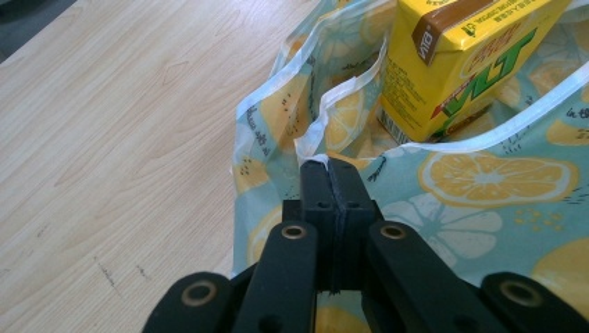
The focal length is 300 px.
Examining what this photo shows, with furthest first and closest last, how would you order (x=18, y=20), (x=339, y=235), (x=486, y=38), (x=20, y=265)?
1. (x=18, y=20)
2. (x=20, y=265)
3. (x=486, y=38)
4. (x=339, y=235)

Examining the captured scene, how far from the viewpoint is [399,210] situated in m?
0.157

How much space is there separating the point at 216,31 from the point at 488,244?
0.284 metres

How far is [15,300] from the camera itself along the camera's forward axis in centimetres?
22.5

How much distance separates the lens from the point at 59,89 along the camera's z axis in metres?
0.299

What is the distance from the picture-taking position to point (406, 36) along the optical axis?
141mm

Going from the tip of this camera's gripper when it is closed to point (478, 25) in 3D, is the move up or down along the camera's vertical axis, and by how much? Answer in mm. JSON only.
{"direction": "up", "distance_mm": 64}

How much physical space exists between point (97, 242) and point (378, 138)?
0.752ft

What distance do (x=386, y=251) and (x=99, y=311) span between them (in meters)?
0.232

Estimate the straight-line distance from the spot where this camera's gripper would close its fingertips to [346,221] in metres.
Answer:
0.035

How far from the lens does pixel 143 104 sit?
27.4 centimetres

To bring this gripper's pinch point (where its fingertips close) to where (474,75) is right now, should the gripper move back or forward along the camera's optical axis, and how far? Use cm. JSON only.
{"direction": "forward", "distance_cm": 3.5}

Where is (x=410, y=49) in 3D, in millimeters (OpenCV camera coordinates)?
(56, -57, 144)

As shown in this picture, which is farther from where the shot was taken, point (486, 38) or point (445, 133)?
point (445, 133)

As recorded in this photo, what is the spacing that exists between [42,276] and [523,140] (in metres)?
0.324

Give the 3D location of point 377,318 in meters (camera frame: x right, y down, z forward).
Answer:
(0.018, 0.034, 0.067)

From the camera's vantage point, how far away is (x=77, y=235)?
23.7 cm

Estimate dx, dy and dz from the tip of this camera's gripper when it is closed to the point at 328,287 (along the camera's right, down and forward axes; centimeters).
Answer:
(0.0, 2.6, -3.0)

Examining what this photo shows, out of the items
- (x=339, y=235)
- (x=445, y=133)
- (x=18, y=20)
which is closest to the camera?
(x=339, y=235)

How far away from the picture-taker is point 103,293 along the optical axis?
21.6 centimetres

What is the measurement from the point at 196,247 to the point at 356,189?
0.163 meters

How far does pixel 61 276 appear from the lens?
0.741ft

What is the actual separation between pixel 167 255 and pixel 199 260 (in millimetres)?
25

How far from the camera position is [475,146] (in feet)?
0.444

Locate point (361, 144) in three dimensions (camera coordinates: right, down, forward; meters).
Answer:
(0.049, -0.016, 0.220)

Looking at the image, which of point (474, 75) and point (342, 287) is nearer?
point (342, 287)

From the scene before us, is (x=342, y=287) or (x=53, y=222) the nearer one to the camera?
(x=342, y=287)
